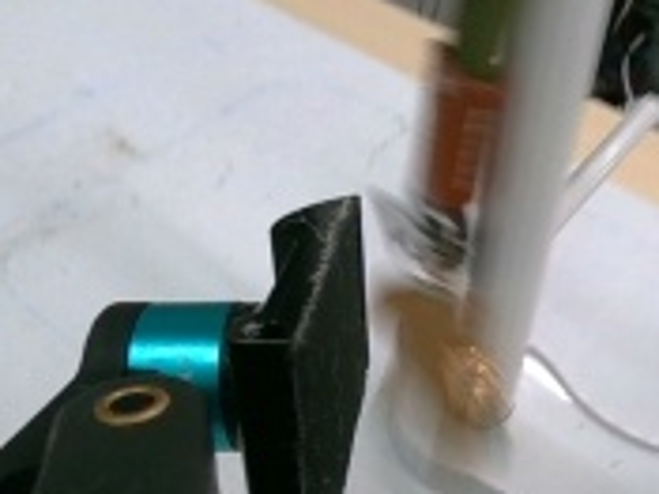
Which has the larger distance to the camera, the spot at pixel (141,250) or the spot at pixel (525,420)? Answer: the spot at pixel (141,250)
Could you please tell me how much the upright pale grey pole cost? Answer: I can't tell its price from the photo.
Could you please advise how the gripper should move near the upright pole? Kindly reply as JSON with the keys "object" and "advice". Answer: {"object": "upright pole", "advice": "Approach slowly and avoid bumping it, so that it doesn't tip over."}
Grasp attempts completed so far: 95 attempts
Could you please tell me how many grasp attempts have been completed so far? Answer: 95 attempts
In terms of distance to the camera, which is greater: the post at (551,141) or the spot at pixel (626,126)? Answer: the spot at pixel (626,126)
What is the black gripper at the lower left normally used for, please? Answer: Grasping and holding objects.
